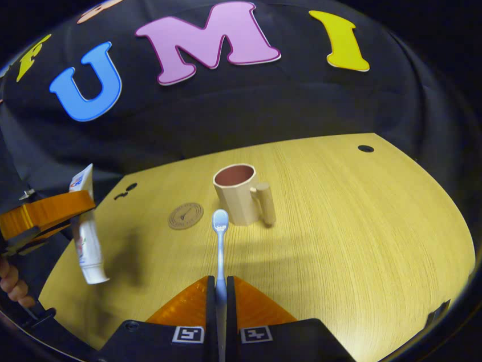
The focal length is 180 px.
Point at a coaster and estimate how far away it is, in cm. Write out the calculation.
Pixel: (185, 216)
Opposite edges: (169, 224), (202, 207)
Span in pixels = sqrt((202 - 169)^2 + (224 - 207)^2) = 37 px
True span: about 9.0 cm
Distance from the camera = focal length * true span / span in pixels = 180 * 9.0 / 37 = 43.8 cm
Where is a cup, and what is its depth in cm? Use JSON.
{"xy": [240, 195], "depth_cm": 29.2}
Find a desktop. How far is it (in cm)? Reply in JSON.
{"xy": [365, 245], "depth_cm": 20.8}
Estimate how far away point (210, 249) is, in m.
0.318
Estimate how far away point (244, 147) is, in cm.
60.8
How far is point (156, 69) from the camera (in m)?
0.378
